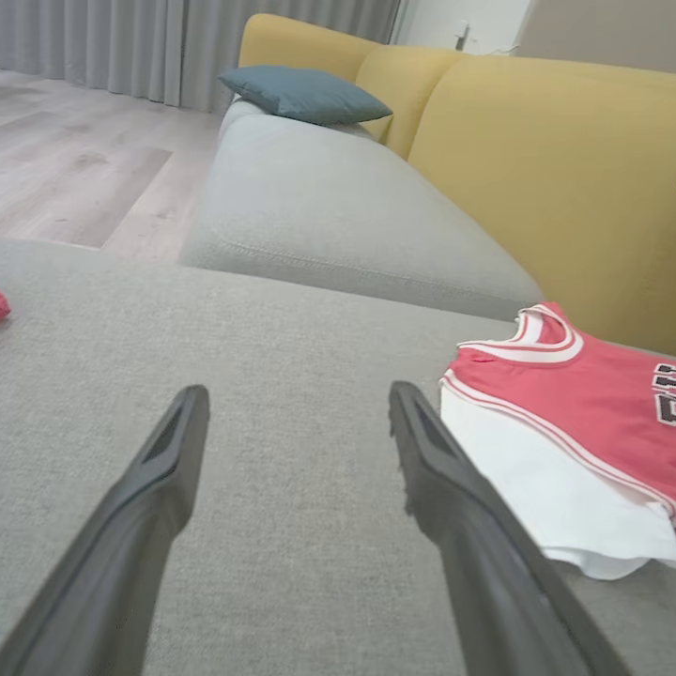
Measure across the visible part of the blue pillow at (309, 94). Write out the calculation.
Actual span ≈ 64.3 cm
Opposite edges: (219, 77), (391, 111)
Span in pixels = √((391 − 219)² + (111 − 77)²) = 175 px
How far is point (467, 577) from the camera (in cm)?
6.6
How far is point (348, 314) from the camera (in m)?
0.41
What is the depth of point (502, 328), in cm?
46.0
